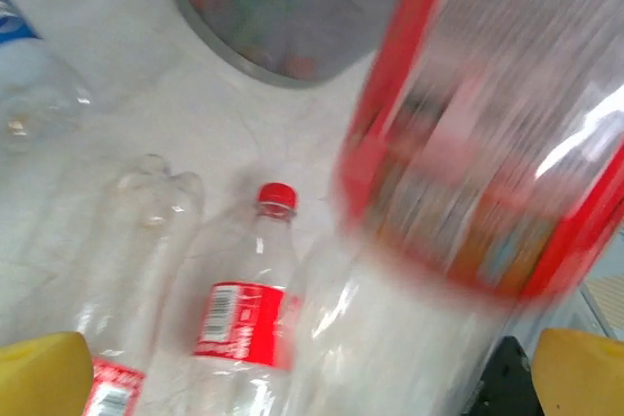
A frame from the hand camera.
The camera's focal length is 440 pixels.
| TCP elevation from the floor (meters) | 0.216 |
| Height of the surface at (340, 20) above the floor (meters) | 0.102 |
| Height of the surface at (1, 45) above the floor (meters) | 0.058 |
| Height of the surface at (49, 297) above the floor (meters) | 0.000 |
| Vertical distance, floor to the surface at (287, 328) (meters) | 0.059 |
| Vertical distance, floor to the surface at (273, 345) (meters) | 0.061 |
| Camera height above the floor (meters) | 0.297 |
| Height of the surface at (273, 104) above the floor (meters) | 0.000 |
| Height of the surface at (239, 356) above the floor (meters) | 0.057 |
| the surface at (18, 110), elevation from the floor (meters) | 0.030 |
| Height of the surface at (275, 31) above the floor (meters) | 0.062 |
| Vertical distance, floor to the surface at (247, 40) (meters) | 0.037 |
